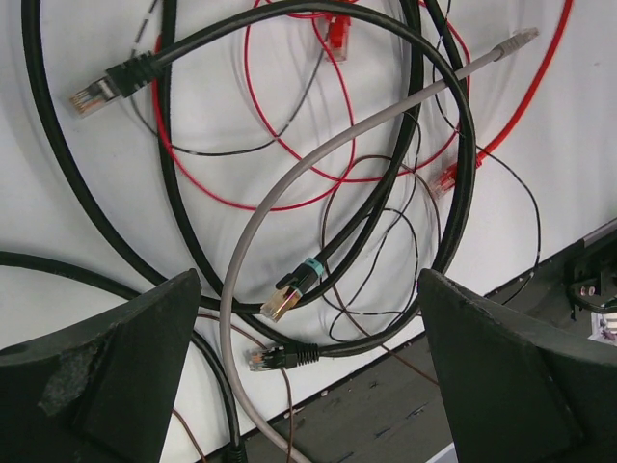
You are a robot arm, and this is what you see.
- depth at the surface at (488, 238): 31.6 cm.
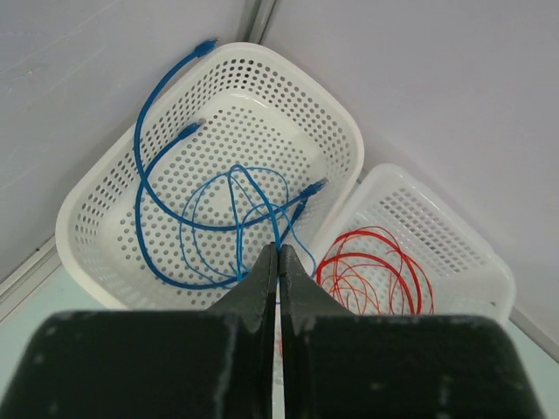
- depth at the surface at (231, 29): 43.1 cm.
